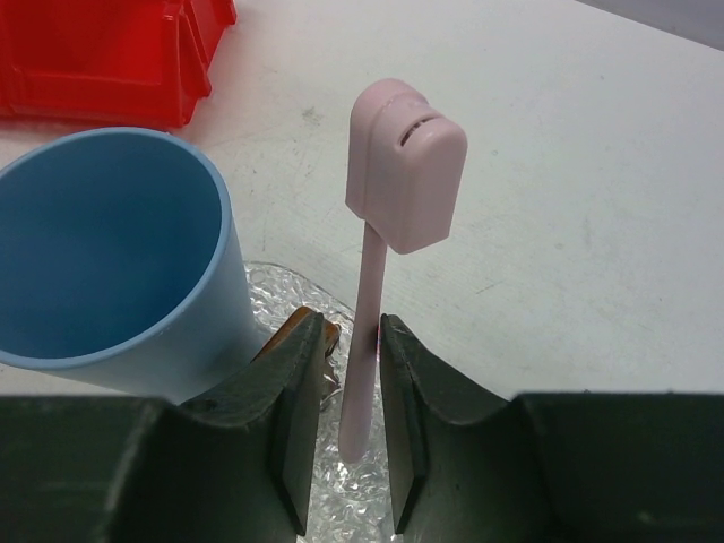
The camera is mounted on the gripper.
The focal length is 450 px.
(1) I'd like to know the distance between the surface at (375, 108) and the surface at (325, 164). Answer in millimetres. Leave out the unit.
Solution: 205
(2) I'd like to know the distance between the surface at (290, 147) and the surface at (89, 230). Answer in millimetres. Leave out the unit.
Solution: 174
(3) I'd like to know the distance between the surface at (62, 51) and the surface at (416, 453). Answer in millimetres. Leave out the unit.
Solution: 399
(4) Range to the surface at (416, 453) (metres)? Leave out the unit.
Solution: 0.071
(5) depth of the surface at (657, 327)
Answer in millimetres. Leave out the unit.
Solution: 264
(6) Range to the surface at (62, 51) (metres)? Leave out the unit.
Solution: 0.331
